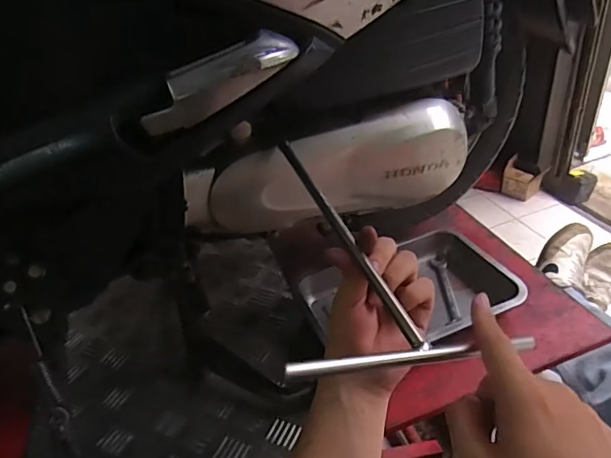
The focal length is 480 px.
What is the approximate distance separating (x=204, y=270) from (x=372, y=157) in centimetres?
47.8

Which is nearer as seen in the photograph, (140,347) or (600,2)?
(140,347)

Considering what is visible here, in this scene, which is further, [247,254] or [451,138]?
[247,254]

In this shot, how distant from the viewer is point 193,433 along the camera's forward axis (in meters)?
0.605

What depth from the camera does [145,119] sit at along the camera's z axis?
1.190 feet

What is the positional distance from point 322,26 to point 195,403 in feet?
1.630

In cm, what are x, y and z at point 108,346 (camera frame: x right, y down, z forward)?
(-31.3, 18.8, 76.0)

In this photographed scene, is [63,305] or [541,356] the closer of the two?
[63,305]

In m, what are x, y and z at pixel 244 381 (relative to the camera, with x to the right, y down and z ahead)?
(-0.080, 0.201, 0.628)

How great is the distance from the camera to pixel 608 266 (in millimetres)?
1101

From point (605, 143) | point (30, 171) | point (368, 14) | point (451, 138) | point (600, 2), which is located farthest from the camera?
point (605, 143)

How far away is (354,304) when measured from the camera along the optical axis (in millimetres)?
377

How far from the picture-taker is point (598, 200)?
1.927 metres

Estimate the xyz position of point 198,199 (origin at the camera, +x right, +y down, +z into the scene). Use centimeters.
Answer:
(-11.0, -3.0, 48.9)

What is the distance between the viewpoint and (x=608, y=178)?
202.9 cm

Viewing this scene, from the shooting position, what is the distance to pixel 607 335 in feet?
2.160

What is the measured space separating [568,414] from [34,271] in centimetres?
42.4

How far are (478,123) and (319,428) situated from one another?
0.500 meters

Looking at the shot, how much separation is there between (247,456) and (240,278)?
343mm

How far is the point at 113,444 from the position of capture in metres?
0.622

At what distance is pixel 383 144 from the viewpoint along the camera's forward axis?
53.8cm

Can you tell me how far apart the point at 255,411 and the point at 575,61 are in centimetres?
165.0

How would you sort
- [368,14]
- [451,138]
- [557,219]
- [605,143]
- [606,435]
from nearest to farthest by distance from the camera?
[606,435] < [368,14] < [451,138] < [557,219] < [605,143]
